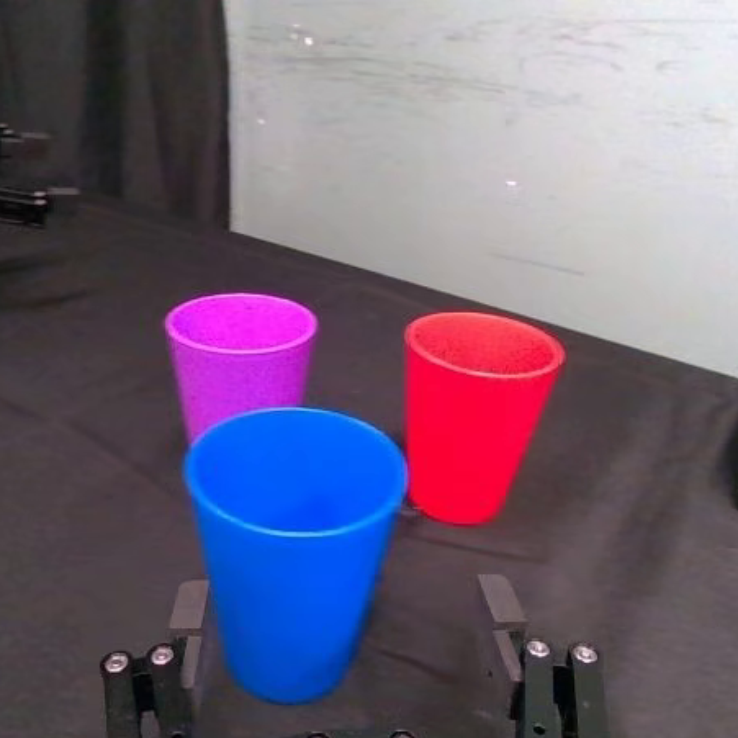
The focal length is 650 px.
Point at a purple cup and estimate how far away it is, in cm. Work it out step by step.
Position in the image: (241, 362)
Edge pixels: (175, 373), (311, 346)
Apparent span = √((311 − 175)² + (373 − 346)²) = 139 px
True span ≈ 5.9 cm
Distance from the camera = focal length × true span ÷ apparent span = 650 × 5.9 ÷ 139 = 27.6 cm
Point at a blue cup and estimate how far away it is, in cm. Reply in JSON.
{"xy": [297, 549], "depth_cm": 16.1}
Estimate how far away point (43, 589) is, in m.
0.248
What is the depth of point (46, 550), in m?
0.266
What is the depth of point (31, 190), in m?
0.422
